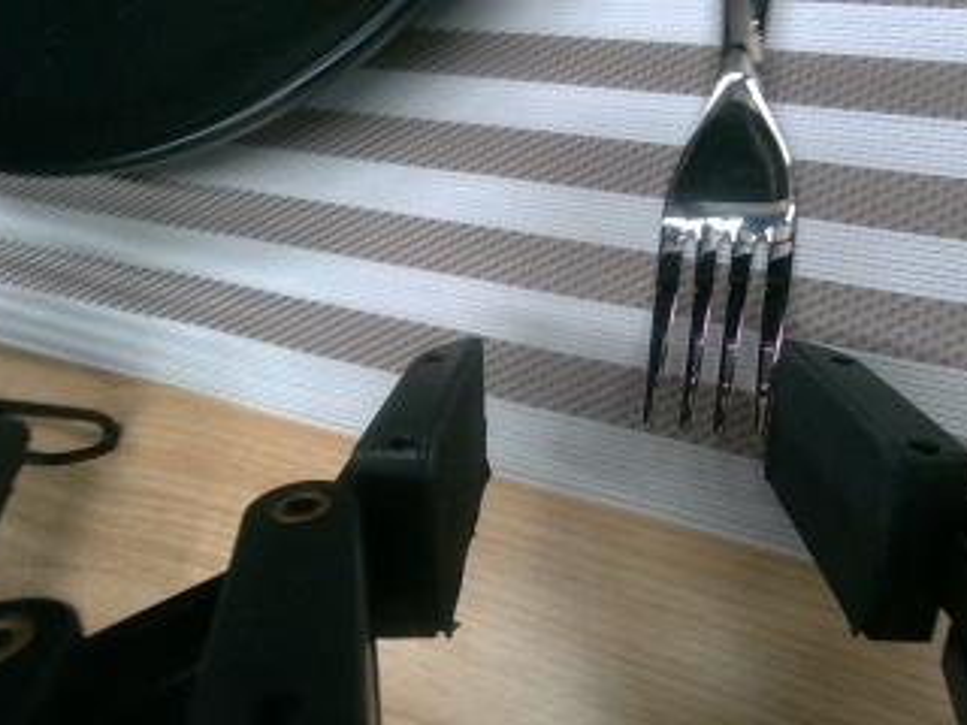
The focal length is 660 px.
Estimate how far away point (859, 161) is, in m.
0.12
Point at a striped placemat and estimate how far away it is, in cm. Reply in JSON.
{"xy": [430, 215], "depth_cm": 14.1}
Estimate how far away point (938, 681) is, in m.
0.10
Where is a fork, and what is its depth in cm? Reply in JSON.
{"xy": [732, 194], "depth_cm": 12.2}
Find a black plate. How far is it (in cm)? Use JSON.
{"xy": [77, 86], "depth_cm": 15.7}
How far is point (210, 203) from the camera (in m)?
0.16
